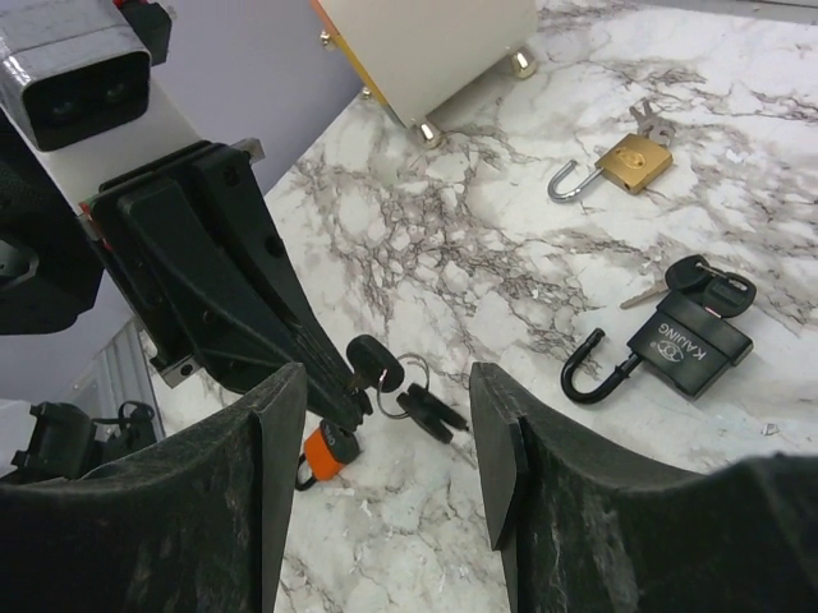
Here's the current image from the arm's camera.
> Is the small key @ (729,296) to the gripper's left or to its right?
Right
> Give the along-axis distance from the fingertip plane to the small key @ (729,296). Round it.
About 12 cm
